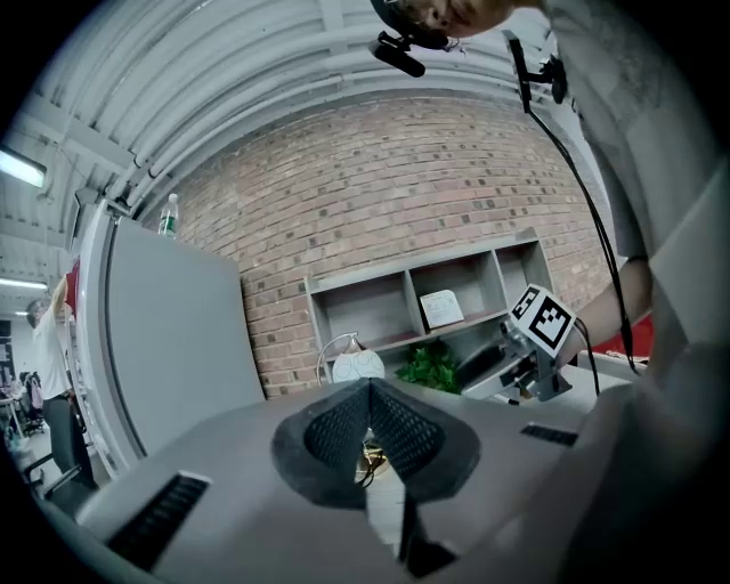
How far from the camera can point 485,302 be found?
23.61 inches

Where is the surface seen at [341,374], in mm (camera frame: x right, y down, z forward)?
(-57, 193, 374)

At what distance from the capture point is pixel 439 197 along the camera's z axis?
0.670 metres

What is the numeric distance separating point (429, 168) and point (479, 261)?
50.3 cm

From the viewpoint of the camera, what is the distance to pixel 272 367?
0.672 metres

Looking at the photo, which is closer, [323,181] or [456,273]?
[456,273]

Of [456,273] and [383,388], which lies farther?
[456,273]

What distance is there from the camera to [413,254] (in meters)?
0.659

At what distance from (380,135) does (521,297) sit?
0.999 m

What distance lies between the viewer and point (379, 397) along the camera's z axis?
9.2cm

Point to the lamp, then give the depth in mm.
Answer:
(357, 365), 376 mm

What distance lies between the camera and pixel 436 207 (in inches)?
26.28

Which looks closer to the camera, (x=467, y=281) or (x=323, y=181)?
(x=467, y=281)

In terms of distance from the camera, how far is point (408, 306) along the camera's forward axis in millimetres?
599

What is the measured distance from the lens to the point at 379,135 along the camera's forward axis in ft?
2.383

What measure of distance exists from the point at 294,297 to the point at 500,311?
0.767 m

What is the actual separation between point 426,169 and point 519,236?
52.6 centimetres

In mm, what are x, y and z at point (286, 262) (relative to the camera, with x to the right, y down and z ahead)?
(-344, -126, 703)
